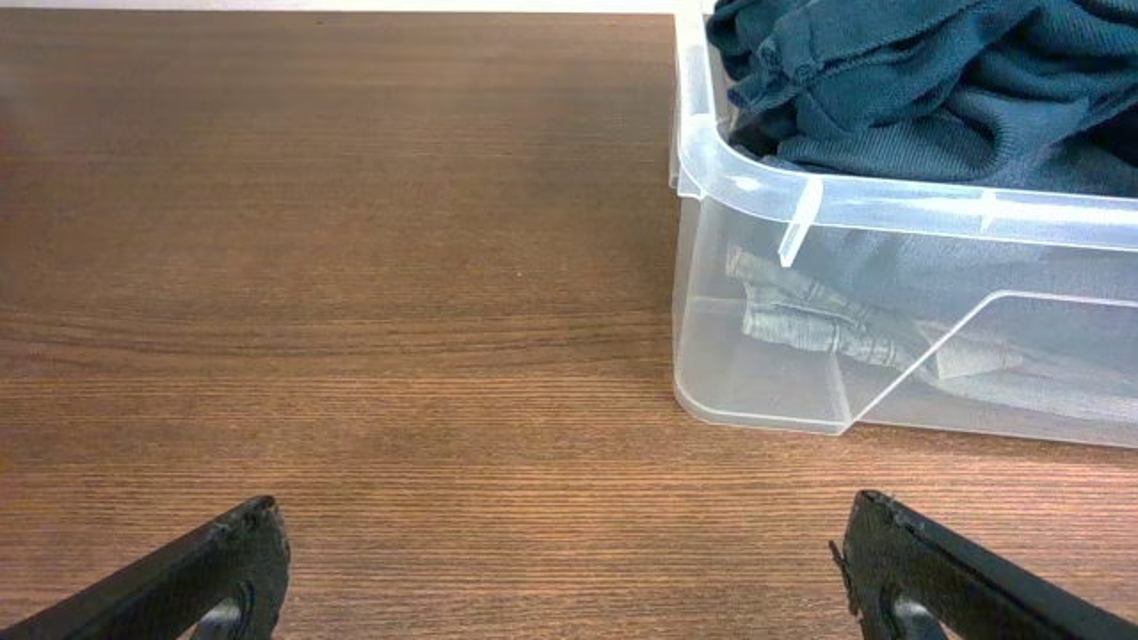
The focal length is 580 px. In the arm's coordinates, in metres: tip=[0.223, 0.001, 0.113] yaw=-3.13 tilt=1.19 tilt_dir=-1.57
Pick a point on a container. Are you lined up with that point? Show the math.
Container: pixel (891, 301)
Spot straight below the gripper: below the picture
Gap right in the picture ≈ 0.100 m
Gap up in the picture ≈ 0.087 m
Picture right, in the arm's axes = (cos(yaw), sin(yaw)) = (cos(-3.13), sin(-3.13)) = (-1.000, -0.012)
Picture up, in the arm's axes = (-sin(yaw), cos(yaw)) = (0.012, -1.000)
Move = gap right * picture right + gap up * picture up = 0.100 * (-1.000, -0.012) + 0.087 * (0.012, -1.000) = (-0.099, -0.088) m
Target = tip + move = (0.223, 0.001) + (-0.099, -0.088) = (0.124, -0.087) m
Distance to move = sqrt((-0.099)^2 + (-0.088)^2) = 0.132 m
Lined up (within 0.02 m)? 0.132 >= 0.02, so no
